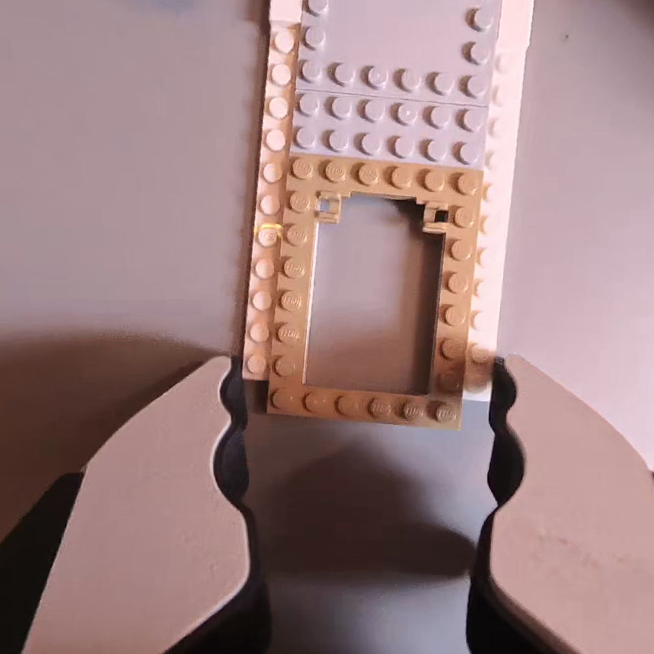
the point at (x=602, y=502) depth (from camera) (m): 0.079
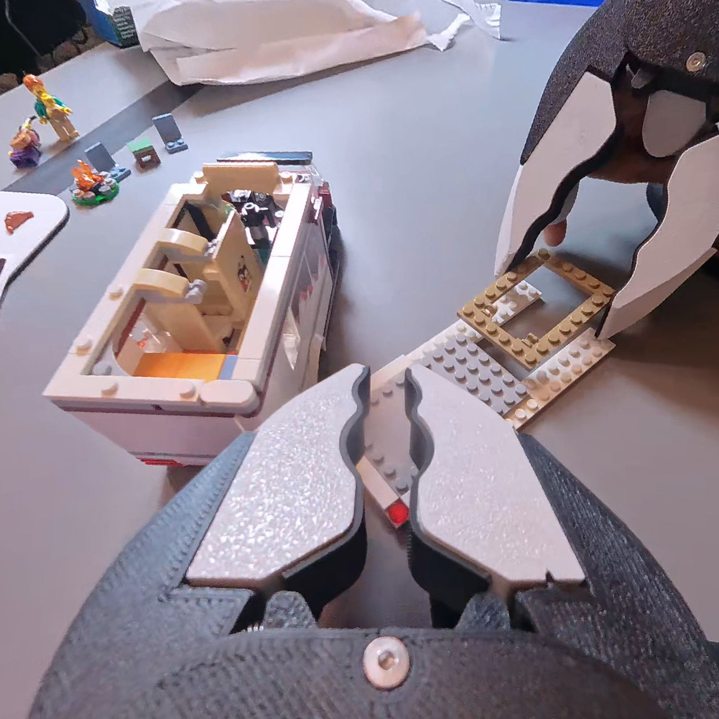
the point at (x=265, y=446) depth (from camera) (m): 0.091
